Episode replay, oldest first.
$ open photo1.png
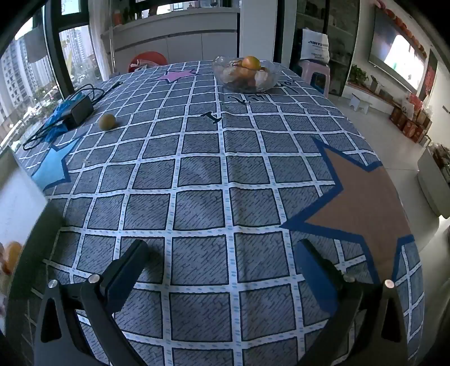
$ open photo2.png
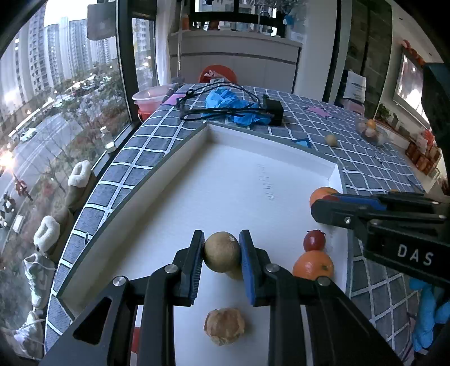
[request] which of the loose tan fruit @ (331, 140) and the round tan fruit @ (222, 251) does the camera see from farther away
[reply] The loose tan fruit
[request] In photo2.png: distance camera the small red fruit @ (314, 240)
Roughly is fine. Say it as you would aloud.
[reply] Five inches
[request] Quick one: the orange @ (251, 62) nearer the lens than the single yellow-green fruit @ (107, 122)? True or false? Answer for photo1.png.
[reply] False
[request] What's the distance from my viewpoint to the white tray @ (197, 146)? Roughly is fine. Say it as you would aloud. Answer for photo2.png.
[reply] Nine inches
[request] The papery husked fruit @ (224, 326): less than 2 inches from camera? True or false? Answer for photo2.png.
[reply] False
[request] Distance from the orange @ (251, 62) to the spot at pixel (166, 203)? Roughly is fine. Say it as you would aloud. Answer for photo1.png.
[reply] Eleven inches
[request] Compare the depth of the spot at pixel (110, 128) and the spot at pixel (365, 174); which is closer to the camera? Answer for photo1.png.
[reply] The spot at pixel (365, 174)
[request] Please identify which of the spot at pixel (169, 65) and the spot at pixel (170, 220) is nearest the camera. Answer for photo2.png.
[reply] The spot at pixel (170, 220)
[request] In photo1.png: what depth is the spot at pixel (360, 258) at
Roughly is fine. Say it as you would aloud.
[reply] Four inches
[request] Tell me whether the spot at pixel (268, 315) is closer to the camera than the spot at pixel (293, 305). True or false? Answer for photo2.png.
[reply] False
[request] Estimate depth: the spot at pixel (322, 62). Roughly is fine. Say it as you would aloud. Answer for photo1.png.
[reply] Forty inches
